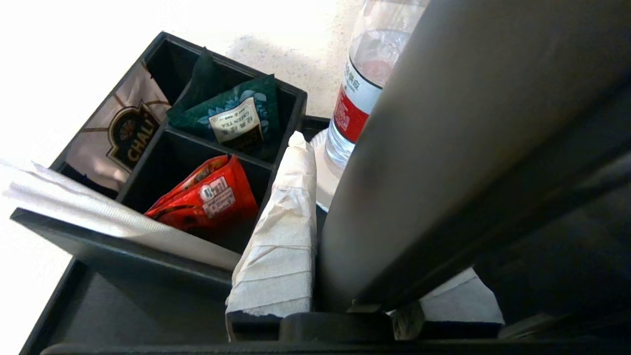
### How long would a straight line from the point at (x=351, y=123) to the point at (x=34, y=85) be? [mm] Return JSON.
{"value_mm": 277}

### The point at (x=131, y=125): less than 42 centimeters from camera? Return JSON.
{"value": true}

